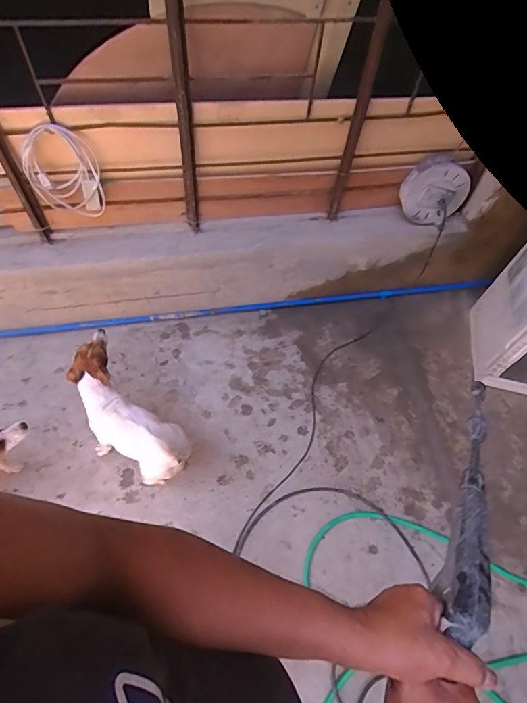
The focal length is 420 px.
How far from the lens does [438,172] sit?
141.8 centimetres

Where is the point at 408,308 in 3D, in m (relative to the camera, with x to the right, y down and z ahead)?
(0.645, -0.191, 1.867)

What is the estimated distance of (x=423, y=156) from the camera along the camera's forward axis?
140.4cm

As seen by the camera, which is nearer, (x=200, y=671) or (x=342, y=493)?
(x=200, y=671)

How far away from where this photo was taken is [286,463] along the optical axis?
1.515 metres

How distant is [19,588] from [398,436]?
60.56 inches

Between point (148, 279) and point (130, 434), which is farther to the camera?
point (148, 279)

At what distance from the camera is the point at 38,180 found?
126.1 centimetres

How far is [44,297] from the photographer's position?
1.559m

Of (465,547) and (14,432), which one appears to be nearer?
(465,547)

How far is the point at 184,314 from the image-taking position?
177.8cm

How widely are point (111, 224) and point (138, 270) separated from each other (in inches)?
6.89

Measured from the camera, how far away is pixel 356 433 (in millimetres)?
1593

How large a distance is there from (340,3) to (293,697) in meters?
1.385

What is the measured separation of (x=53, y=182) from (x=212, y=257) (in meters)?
0.558

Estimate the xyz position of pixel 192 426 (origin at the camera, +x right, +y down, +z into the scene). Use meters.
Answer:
(-0.267, 0.285, 1.585)

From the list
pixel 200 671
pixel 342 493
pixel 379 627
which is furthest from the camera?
pixel 342 493

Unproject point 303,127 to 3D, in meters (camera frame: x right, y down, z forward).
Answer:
(0.120, -0.678, 1.270)

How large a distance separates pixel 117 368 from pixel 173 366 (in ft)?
0.723

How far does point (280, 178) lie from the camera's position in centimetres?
141.3

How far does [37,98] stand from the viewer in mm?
1085

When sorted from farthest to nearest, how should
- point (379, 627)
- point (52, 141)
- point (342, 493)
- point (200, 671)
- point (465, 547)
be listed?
point (342, 493)
point (52, 141)
point (465, 547)
point (379, 627)
point (200, 671)

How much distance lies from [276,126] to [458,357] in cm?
117.2
